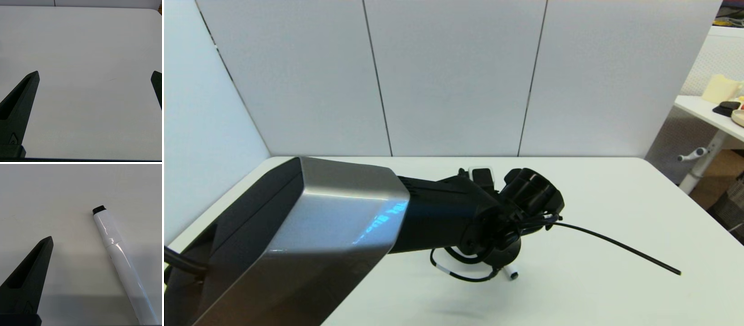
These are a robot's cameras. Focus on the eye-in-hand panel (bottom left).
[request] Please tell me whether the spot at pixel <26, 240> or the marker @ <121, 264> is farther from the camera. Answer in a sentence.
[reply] In terms of distance to the camera, between the spot at pixel <26, 240> and the marker @ <121, 264> the larger belongs to the spot at pixel <26, 240>.
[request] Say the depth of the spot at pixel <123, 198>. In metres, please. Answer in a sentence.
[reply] The camera sees the spot at pixel <123, 198> at a depth of 0.147 metres.
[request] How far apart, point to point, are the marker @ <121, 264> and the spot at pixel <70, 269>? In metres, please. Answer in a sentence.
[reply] Measured in 3D, the distance from the marker @ <121, 264> to the spot at pixel <70, 269> is 0.047 metres.
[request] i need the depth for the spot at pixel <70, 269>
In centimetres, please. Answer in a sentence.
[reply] The distance between the lens and the spot at pixel <70, 269> is 14.3 centimetres.
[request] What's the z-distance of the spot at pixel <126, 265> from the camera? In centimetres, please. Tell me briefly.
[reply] The depth of the spot at pixel <126, 265> is 12.8 centimetres.
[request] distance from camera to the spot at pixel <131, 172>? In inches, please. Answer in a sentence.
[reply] Seen from the camera, the spot at pixel <131, 172> lies at a depth of 5.9 inches.
